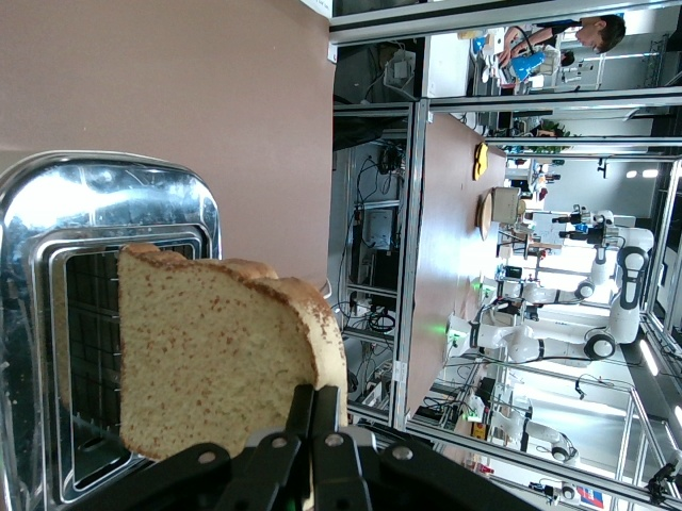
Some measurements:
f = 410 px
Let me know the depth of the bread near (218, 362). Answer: ~17.2 cm
